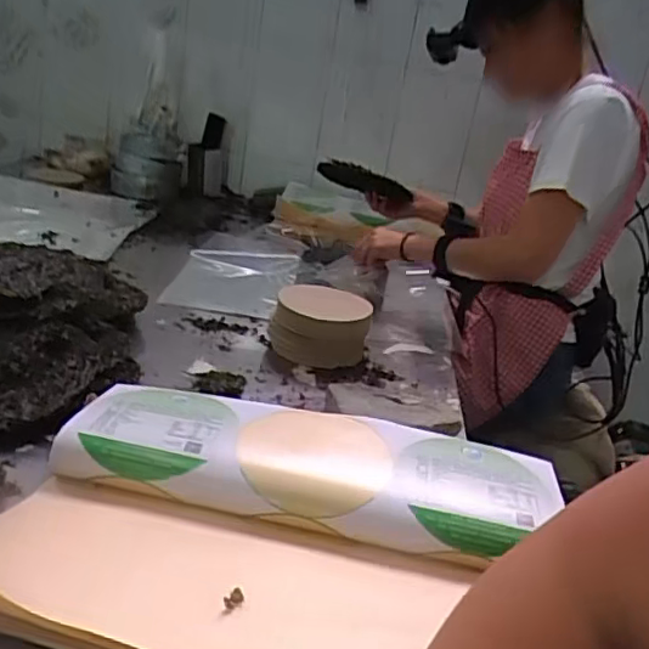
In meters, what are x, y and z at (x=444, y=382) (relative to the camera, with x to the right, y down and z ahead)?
(0.180, 0.087, 1.038)

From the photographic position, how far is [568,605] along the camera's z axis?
0.863 feet

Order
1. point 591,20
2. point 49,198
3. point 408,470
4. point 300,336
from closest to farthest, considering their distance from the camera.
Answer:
point 408,470, point 300,336, point 591,20, point 49,198

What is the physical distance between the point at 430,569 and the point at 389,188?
899 mm

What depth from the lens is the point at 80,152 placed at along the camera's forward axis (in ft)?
6.538

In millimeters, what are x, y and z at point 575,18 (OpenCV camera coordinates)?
(456, -555, 1252)

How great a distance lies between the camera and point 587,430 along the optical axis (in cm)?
122.8

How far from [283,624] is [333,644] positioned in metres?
0.041

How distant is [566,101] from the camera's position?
1.015 m

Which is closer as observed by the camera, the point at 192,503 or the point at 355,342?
the point at 192,503

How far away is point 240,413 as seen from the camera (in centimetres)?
74.8

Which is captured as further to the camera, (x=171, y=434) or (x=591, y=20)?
(x=591, y=20)

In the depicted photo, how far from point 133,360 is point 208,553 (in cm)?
38.9

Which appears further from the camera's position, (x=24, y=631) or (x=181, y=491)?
(x=181, y=491)

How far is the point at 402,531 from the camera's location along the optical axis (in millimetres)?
634

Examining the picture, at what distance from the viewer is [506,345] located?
1.205 meters

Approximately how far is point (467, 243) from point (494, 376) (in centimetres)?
25.5

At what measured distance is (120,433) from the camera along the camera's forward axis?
68.3 cm

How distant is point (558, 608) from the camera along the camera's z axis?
26.6 cm

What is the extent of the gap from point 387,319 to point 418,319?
78 millimetres

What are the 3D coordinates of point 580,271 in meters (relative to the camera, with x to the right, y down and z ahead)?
(0.428, -0.088, 1.152)

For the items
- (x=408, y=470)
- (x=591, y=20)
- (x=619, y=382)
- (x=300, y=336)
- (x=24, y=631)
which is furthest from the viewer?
(x=619, y=382)

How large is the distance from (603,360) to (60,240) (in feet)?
3.568
